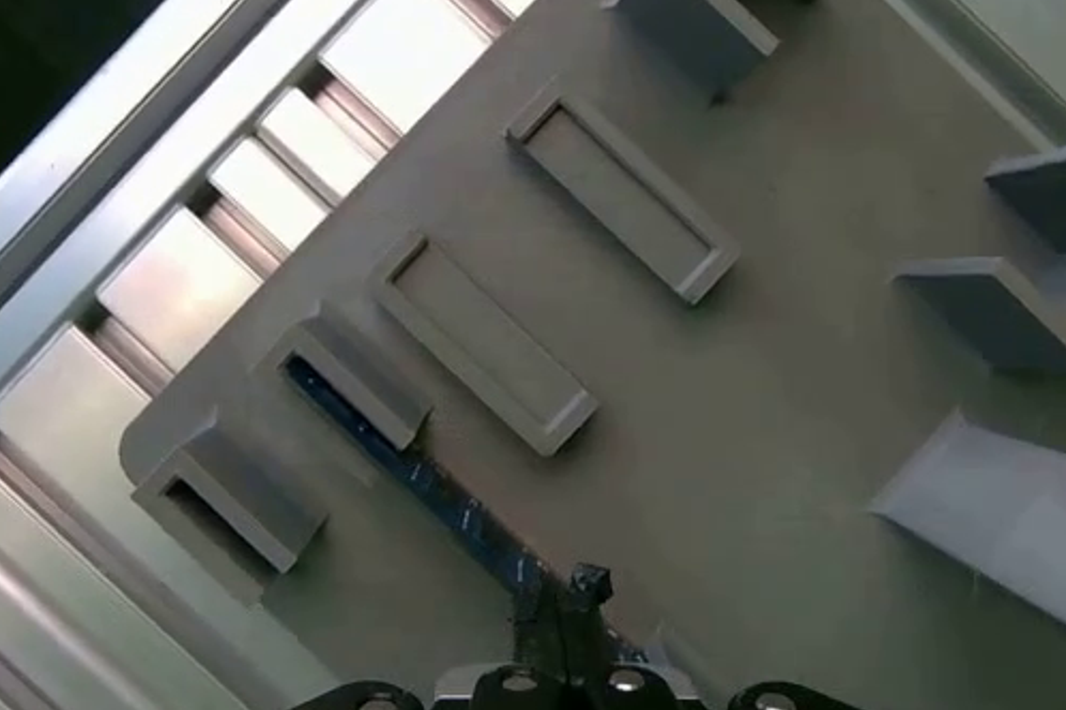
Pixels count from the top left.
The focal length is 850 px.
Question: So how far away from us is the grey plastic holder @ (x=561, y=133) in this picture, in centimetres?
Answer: About 19.1 centimetres

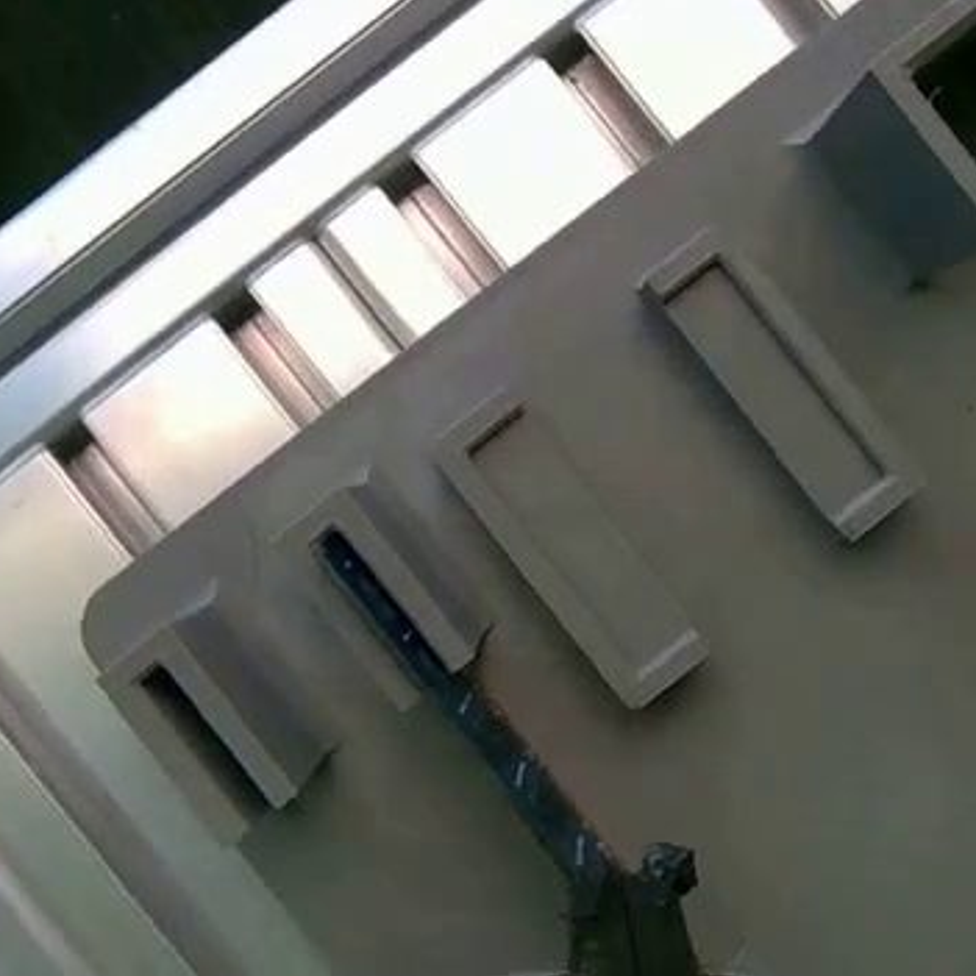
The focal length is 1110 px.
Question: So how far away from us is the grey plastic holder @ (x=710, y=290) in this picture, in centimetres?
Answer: About 19.1 centimetres

